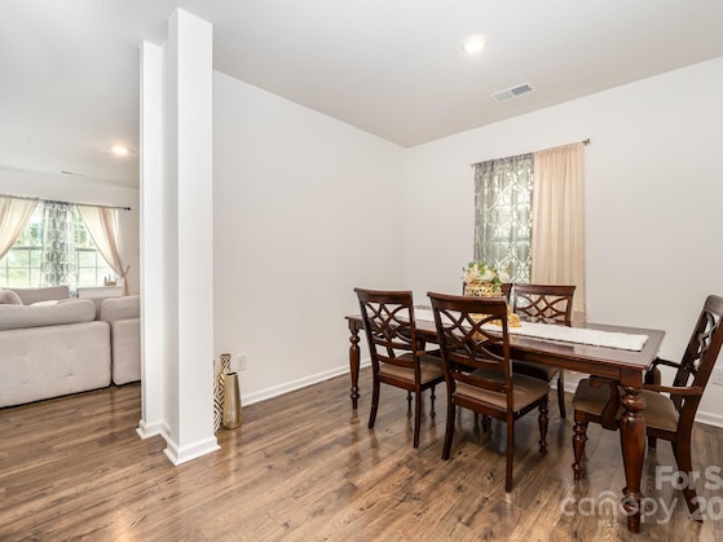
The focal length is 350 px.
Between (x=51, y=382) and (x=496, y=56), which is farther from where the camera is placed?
(x=51, y=382)

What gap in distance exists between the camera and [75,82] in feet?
9.81

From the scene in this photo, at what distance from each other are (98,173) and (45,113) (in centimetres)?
282

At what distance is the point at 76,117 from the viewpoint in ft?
12.2

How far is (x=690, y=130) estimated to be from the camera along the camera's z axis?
2.51 m

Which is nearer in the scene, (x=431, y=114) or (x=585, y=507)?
(x=585, y=507)

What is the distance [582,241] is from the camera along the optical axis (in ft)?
9.85

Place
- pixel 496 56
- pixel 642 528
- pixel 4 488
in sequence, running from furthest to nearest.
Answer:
pixel 496 56 → pixel 4 488 → pixel 642 528

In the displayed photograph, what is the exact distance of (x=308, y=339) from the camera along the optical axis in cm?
340

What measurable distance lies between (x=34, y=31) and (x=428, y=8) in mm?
2482

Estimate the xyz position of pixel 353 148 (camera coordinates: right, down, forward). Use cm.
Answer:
(-8, -134, 382)

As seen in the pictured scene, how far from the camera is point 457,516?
5.21 ft

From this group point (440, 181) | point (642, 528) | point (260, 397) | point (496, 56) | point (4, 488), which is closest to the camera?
point (642, 528)

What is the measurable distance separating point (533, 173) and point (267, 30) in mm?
2554

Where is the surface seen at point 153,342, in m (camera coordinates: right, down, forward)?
(-1.38, 0.47, 2.39)

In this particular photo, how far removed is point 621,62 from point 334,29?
82.1 inches

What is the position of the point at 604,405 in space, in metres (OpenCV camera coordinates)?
(1.26, 0.69, 1.76)

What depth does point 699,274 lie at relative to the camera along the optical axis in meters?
2.47

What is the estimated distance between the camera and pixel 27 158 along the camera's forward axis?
5.21 meters

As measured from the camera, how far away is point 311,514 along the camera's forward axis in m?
1.63

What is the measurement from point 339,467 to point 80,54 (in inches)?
129

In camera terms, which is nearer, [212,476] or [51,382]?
[212,476]

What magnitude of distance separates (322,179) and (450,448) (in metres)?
2.60
